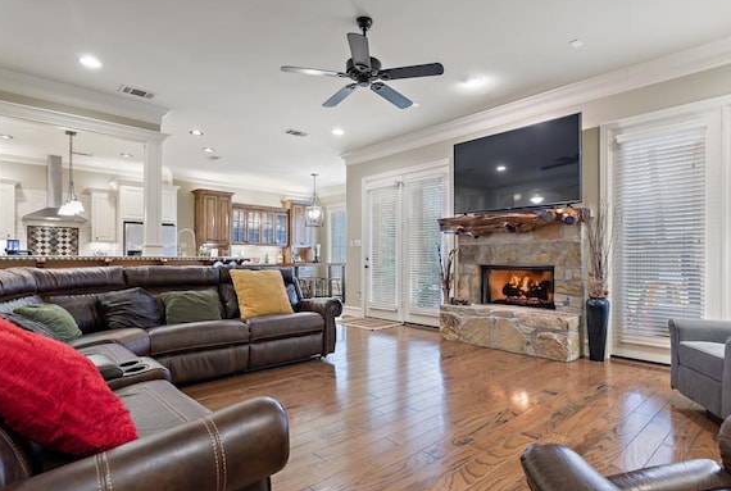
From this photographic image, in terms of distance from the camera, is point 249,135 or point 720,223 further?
point 249,135

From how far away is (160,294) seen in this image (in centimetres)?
369

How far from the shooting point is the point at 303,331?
378 centimetres

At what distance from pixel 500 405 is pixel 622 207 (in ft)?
8.36

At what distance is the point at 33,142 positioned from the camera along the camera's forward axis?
261 inches

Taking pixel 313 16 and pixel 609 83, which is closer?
pixel 313 16

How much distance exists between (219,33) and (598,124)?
3728 millimetres

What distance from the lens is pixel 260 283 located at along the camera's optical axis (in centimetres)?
396

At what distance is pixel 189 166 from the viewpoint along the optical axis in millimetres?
8356

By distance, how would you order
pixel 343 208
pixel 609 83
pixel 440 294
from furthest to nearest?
1. pixel 343 208
2. pixel 440 294
3. pixel 609 83

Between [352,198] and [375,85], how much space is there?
12.3 ft

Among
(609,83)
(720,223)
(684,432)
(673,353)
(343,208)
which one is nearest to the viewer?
(684,432)

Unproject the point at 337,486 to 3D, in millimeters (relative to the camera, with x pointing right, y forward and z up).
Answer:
(-120, 1764, -1069)

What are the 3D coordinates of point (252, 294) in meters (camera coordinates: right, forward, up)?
(-1.07, 3.85, -0.46)

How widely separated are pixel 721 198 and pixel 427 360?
116 inches

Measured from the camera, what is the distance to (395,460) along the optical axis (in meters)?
1.97

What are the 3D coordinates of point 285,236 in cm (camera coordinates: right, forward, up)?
(-206, 1055, 22)

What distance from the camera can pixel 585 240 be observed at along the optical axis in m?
4.09

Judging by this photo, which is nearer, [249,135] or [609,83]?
[609,83]

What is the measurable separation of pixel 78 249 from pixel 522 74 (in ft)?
26.4

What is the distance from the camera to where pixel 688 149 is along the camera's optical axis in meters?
3.59

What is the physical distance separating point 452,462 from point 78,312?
2.90 metres

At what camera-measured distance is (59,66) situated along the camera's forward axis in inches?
163
